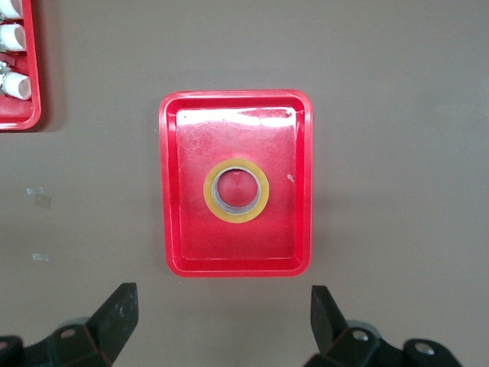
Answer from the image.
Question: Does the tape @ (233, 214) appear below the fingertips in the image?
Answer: no

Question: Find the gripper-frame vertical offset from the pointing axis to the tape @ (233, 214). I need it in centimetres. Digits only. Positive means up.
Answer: -3.1

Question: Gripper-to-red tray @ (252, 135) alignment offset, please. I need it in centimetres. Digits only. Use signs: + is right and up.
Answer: 2.5, 10.5

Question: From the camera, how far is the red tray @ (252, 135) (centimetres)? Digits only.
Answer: 54.0

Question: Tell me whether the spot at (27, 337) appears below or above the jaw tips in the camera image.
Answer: below

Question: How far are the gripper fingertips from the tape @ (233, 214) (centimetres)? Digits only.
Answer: 34.3

